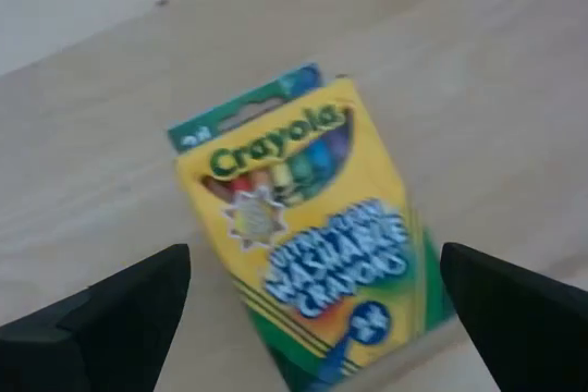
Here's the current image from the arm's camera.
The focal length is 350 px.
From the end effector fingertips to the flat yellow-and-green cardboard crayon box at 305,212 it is 1 in.
